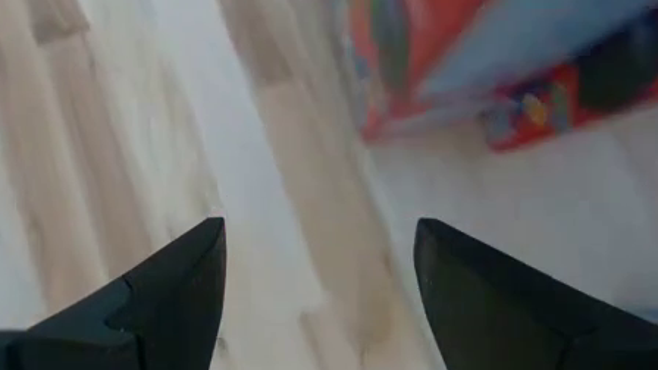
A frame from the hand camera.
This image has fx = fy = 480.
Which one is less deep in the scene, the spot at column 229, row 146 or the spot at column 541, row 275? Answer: spot at column 541, row 275
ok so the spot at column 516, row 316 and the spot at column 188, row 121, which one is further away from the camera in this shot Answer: spot at column 188, row 121
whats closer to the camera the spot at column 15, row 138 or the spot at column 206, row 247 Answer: spot at column 206, row 247
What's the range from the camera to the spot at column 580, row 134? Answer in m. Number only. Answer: 0.338
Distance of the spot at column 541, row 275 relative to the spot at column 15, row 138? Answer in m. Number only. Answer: 0.342
